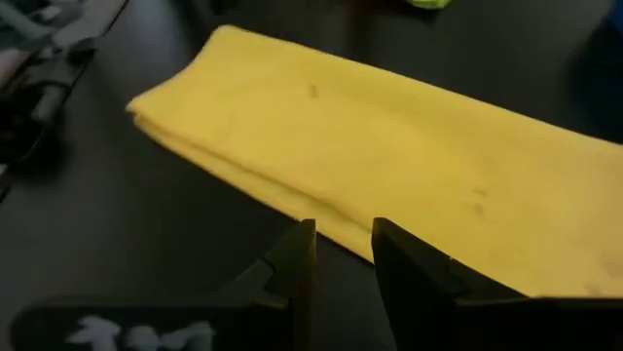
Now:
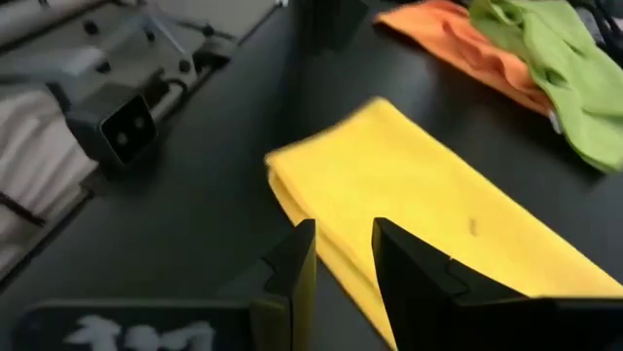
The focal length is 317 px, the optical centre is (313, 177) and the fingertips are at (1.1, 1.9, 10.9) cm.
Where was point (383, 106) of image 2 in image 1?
[230, 32]
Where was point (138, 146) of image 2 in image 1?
[32, 141]
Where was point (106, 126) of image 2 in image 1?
out of view
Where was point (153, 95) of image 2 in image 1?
[27, 98]
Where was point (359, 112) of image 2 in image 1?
[209, 45]
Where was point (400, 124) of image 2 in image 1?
[256, 42]
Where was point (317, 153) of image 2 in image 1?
[178, 89]
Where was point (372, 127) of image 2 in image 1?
[229, 52]
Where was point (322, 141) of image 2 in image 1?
[181, 79]
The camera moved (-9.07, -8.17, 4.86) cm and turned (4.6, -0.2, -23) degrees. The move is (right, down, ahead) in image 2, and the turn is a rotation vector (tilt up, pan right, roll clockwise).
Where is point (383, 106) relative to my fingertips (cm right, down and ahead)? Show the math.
Match in image 1: (230, 32)
Lens distortion: small
Corrected for the turn = (230, 32) rotated by (-4.6, 0.2, 23) degrees = (290, 42)
Shift in x = 290 - 383 = -93 px
Pixels from centre = 290 - 313 = -23 px
Depth = (focal length · move right - pixels from centre · move ahead) / shift = (317 · (-9.07) - (-23) · 4.86) / (-93) = (-2875.19 - (-111.78)) / (-93) = -2763.41 / (-93) = 29.7 cm
Right of the camera = (x - centre x) · depth / focal length = (383 - 313) · 29.7 / 317 = 6.6 cm
Down from the camera = (y - centre y) · depth / focal length = (106 - 177) · 29.7 / 317 = -6.7 cm
Offset = (right, down, depth) - fingertips = (6.6, -6.7, 29.7) - (1.1, 1.9, 10.9) = (5.5, -8.6, 18.8) cm
Would the fingertips close on that exact spot? no
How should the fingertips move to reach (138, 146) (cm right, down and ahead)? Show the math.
Match in image 1: (32, 141)
Lens distortion: small
Corrected for the turn = (32, 141) rotated by (-4.6, 0.2, 23) degrees = (70, 62)
Shift in y = 62 - 146 = -84 px
Pixels from centre = 62 - 177 = -115 px
Depth = (focal length · move down - pixels from centre · move ahead) / shift = (317 · (-8.17) - (-115) · 4.86) / (-84) = (-2589.89 - (-558.9)) / (-84) = -2030.99 / (-84) = 24.2 cm
Right of the camera ≈ -13.5 cm
Down from the camera ≈ -2.3 cm
Offset = (right, down, depth) - fingertips = (-13.5, -2.3, 24.2) - (1.1, 1.9, 10.9) = (-14.6, -4.2, 13.3) cm
Would the fingertips close on that exact spot? no
